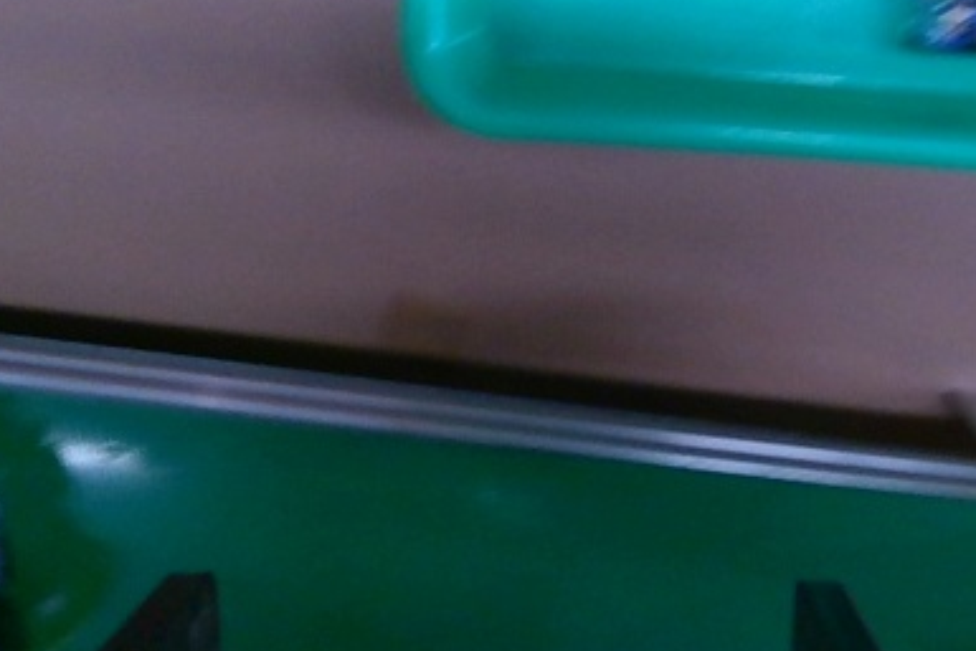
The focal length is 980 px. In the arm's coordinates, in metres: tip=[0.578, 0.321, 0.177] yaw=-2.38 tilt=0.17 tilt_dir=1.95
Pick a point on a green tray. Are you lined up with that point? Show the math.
Green tray: pixel (569, 16)
Where the gripper would land: (575, 282)
Offset right in the picture ≈ -0.001 m
Offset up in the picture ≈ 0.088 m
Picture right, in the arm's axes = (cos(yaw), sin(yaw)) = (cos(-2.38), sin(-2.38)) = (-0.724, -0.690)
Picture up, in the arm's axes = (-sin(yaw), cos(yaw)) = (0.690, -0.724)
Move = offset right × picture right + offset up × picture up = -0.001 × (-0.724, -0.690) + 0.088 × (0.690, -0.724) = (0.061, -0.063) m
New position = tip + move = (0.578, 0.321) + (0.061, -0.063) = (0.639, 0.258) m
Length of the move = √(0.061² + (-0.063)²) = 0.088 m
Lined up (within 0.02 m)? 0.088 ≥ 0.02, so no
